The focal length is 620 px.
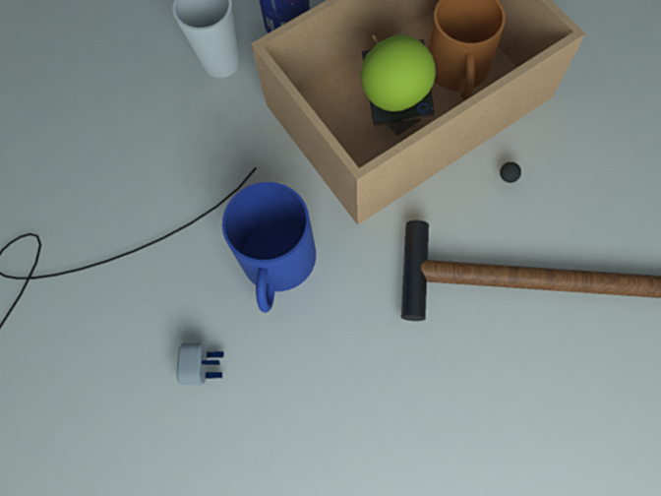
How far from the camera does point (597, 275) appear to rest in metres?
0.66

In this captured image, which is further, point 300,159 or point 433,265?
point 300,159

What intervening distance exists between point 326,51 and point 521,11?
23.4 cm

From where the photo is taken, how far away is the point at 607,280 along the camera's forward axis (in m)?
0.66

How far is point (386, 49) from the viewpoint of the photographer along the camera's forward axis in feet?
2.03

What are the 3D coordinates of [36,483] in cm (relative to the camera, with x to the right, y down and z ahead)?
(-30.1, 24.2, 64.0)

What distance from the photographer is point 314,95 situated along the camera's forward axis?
0.78 meters

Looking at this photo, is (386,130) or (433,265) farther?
(386,130)

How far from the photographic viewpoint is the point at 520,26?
72.7cm

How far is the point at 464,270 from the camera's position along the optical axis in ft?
2.19

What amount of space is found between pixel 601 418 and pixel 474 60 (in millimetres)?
413

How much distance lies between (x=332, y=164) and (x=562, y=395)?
13.54 inches

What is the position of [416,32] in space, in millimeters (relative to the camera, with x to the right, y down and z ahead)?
(113, -282, 805)

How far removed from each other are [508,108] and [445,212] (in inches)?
5.42

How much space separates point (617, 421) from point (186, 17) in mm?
664

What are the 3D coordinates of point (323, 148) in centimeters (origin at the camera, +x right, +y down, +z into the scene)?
(-0.8, -10.6, 65.3)

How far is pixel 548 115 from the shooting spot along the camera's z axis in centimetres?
75.8

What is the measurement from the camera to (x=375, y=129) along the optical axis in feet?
2.49

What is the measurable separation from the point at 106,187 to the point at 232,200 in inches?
8.47

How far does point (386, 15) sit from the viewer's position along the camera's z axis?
29.83 inches

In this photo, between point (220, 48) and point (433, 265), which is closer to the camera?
point (433, 265)
